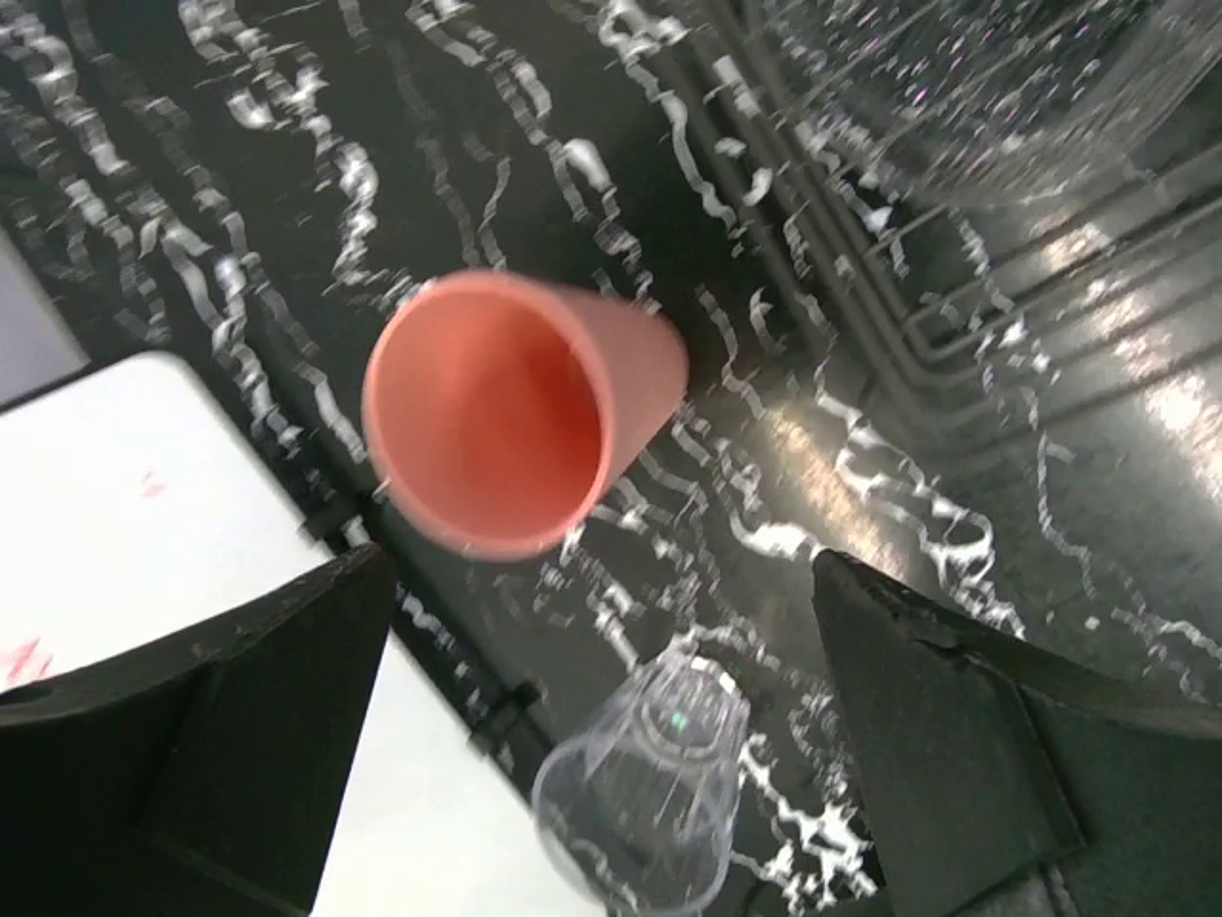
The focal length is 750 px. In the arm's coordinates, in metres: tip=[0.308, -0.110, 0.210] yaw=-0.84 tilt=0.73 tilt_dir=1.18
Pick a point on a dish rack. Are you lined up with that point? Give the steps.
Dish rack: pixel (999, 323)
Where the gripper would land, going straight down: (771, 421)
Error right in the picture ~ 0.085 m
Error up in the picture ~ 0.044 m
Picture right, in the arm's axes = (cos(yaw), sin(yaw)) = (cos(-0.84), sin(-0.84)) = (0.667, -0.745)
Picture up, in the arm's axes = (-sin(yaw), cos(yaw)) = (0.745, 0.667)
Move = error right * picture right + error up * picture up = 0.085 * (0.667, -0.745) + 0.044 * (0.745, 0.667) = (0.089, -0.034) m
New position = tip + move = (0.308, -0.110) + (0.089, -0.034) = (0.397, -0.144) m
Length of the move = sqrt(0.089**2 + (-0.034)**2) = 0.095 m
Lined up (within 0.02 m)? 0.095 >= 0.02, so no
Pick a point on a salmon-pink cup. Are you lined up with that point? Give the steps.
Salmon-pink cup: pixel (516, 390)
Where the gripper would land, going straight down: (771, 421)
Error right in the picture ~ -0.102 m
Error up in the picture ~ 0.014 m
Picture right, in the arm's axes = (cos(yaw), sin(yaw)) = (cos(-0.84), sin(-0.84)) = (0.667, -0.745)
Picture up, in the arm's axes = (-sin(yaw), cos(yaw)) = (0.745, 0.667)
Move = error right * picture right + error up * picture up = -0.102 * (0.667, -0.745) + 0.014 * (0.745, 0.667) = (-0.058, 0.085) m
New position = tip + move = (0.308, -0.110) + (-0.058, 0.085) = (0.250, -0.025) m
Length of the move = sqrt((-0.058)**2 + 0.085**2) = 0.103 m
Lined up (within 0.02 m)? 0.103 >= 0.02, so no
